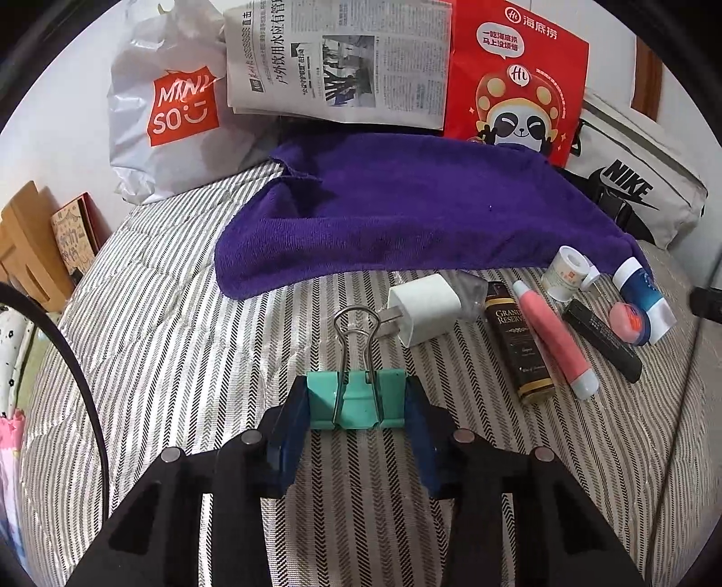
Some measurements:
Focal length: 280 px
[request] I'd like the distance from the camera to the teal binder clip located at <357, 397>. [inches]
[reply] I'd say 4 inches.
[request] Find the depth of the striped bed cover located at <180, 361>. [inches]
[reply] 5 inches or so.
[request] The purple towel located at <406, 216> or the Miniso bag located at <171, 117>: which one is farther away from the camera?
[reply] The Miniso bag, by depth.
